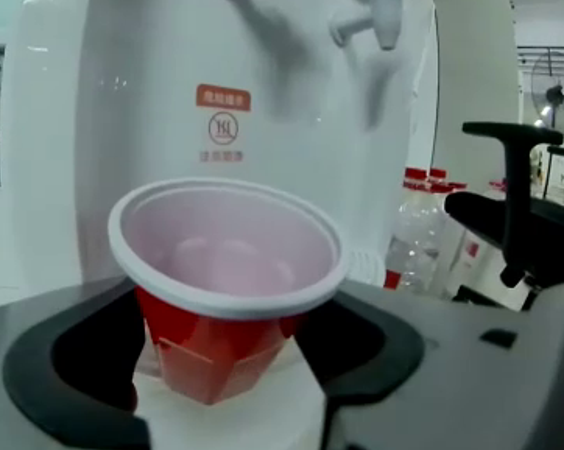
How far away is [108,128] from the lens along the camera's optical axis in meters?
0.07

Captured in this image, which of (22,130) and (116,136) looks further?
(116,136)

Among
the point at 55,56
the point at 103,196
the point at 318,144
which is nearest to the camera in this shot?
the point at 55,56

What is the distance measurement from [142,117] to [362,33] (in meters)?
0.21

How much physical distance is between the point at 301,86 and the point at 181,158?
9.7 centimetres

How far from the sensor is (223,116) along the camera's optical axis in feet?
0.37

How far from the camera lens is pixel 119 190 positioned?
88 mm

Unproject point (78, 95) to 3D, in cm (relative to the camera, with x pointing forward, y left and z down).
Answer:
(4.8, 6.3, -3.8)

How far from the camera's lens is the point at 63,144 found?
0.05 meters

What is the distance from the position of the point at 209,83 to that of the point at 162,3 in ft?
0.15

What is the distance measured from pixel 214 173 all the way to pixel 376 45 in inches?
7.87

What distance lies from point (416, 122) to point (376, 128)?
1.25 m

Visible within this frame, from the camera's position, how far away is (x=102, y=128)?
0.223ft

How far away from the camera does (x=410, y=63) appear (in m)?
0.19

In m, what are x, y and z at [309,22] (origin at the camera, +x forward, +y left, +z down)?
(0.130, -0.028, -0.139)

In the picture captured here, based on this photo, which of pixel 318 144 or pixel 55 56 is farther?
pixel 318 144

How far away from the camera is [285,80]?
13.2cm

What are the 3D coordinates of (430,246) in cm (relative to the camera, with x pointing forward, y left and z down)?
(71.2, -45.0, 8.2)

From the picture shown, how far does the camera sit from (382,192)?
24.0 cm

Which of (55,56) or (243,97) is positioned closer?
(55,56)

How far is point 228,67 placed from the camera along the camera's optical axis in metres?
0.10

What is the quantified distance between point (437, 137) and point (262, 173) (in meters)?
1.35

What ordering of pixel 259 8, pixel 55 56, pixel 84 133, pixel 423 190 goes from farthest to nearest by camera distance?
pixel 423 190, pixel 259 8, pixel 84 133, pixel 55 56
